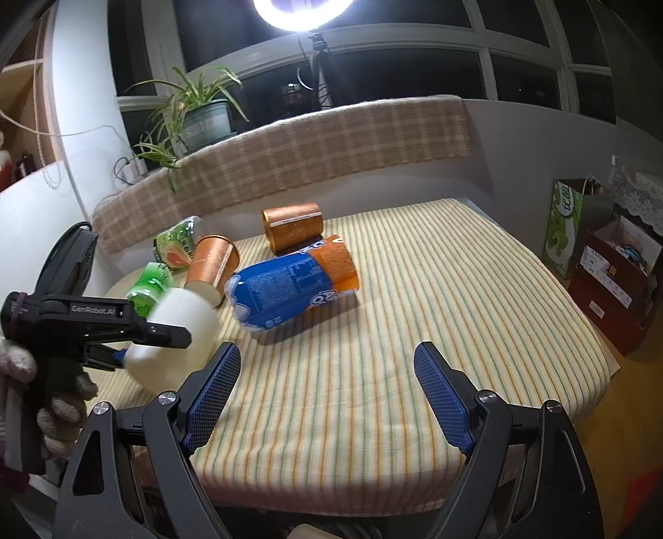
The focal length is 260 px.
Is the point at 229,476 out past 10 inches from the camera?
no
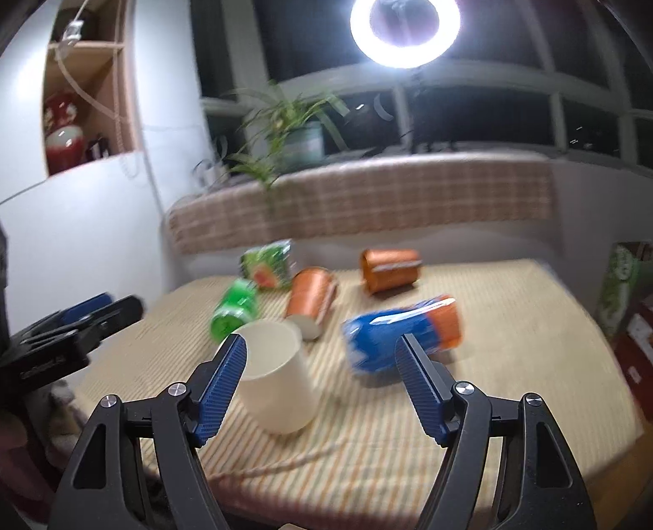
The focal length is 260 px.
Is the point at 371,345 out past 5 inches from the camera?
yes
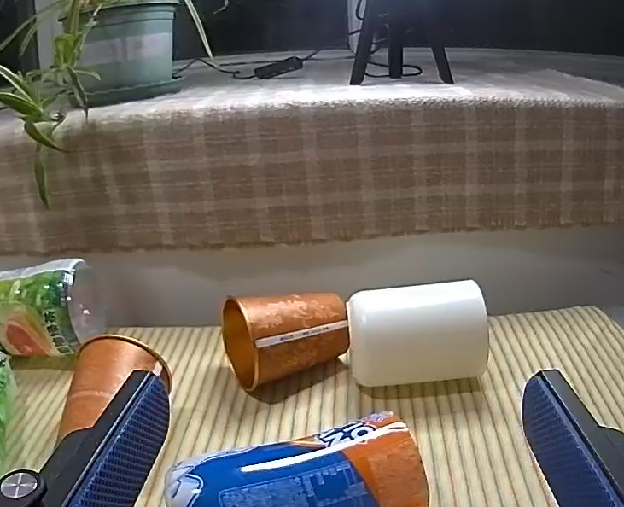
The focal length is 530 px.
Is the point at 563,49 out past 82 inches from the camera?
no
